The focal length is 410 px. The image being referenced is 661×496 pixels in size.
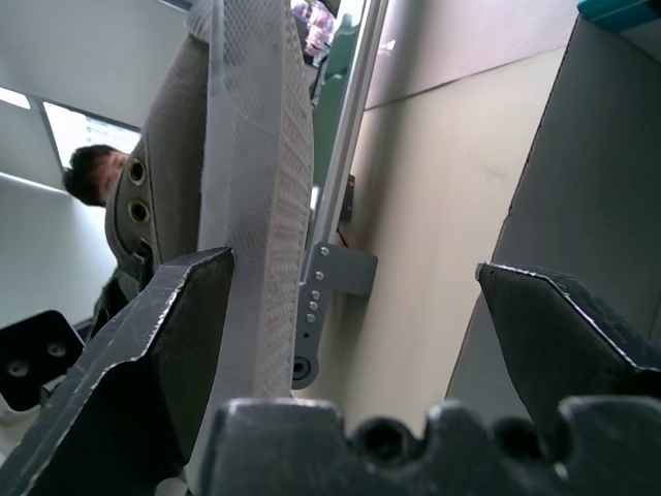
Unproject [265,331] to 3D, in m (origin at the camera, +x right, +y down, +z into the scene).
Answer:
(-0.017, 0.024, 0.117)

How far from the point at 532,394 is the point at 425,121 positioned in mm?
338

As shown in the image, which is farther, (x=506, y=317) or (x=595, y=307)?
(x=506, y=317)

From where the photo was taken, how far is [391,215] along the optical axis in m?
0.39

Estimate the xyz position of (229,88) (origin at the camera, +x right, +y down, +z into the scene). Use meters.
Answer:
(-0.024, -0.040, 0.103)

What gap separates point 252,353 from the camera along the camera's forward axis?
0.12 m

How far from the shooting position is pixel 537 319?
80 mm

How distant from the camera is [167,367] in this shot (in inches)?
2.43

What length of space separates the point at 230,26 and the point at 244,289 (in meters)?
0.07

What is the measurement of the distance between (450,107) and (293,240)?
0.909 ft

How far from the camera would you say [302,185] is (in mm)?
127

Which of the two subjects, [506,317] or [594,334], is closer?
[594,334]

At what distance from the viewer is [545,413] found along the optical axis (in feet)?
0.25

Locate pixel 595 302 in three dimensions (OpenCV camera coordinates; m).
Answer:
(0.048, 0.010, 0.072)

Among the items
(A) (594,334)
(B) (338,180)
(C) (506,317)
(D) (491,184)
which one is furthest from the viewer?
(B) (338,180)

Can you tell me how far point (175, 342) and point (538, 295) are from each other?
0.07m

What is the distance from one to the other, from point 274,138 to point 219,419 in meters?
0.07

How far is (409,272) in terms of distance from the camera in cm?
34.3

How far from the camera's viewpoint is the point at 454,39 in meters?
0.37

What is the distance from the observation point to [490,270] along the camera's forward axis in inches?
3.99

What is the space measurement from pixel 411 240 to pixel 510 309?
0.865ft

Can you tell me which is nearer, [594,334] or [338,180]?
[594,334]

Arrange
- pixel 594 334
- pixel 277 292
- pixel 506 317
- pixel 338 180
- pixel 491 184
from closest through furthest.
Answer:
pixel 594 334 < pixel 506 317 < pixel 277 292 < pixel 491 184 < pixel 338 180
